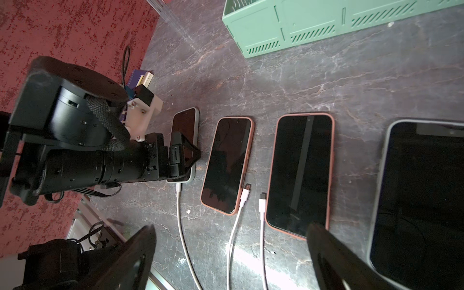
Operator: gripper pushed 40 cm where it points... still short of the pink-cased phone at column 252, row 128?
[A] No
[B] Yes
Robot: A
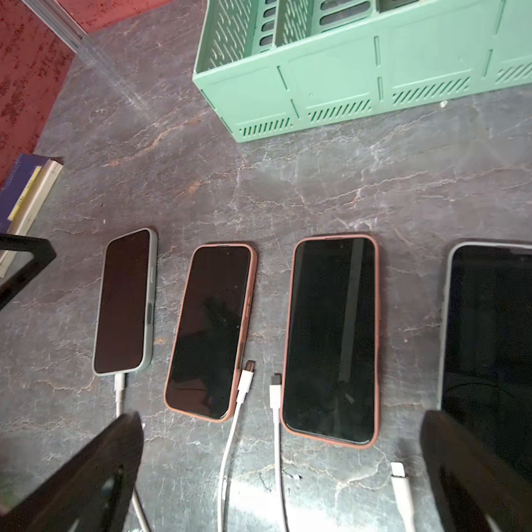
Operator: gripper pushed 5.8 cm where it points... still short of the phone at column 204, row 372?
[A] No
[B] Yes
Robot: B
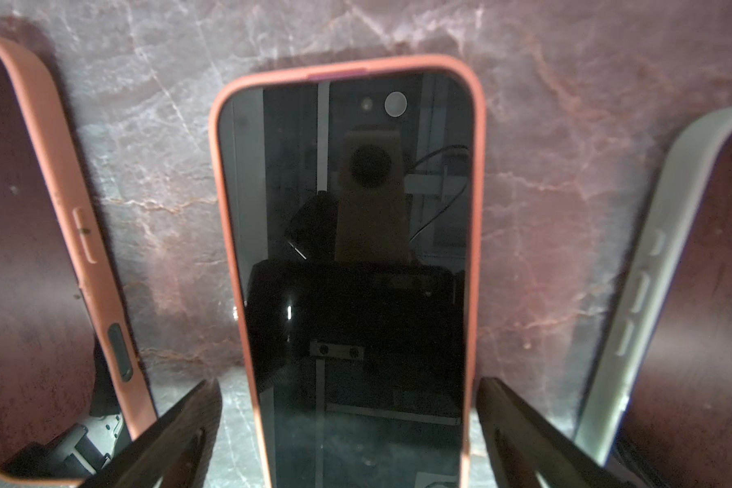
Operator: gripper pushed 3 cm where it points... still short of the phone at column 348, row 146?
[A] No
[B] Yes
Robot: A
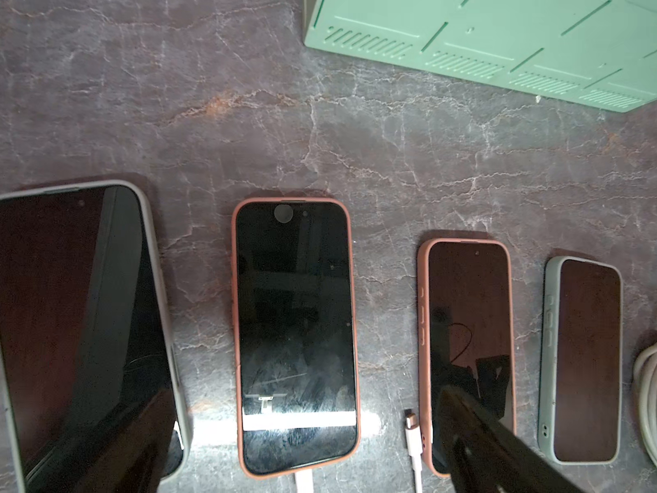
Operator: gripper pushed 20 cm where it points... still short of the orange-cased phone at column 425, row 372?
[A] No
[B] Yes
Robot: A
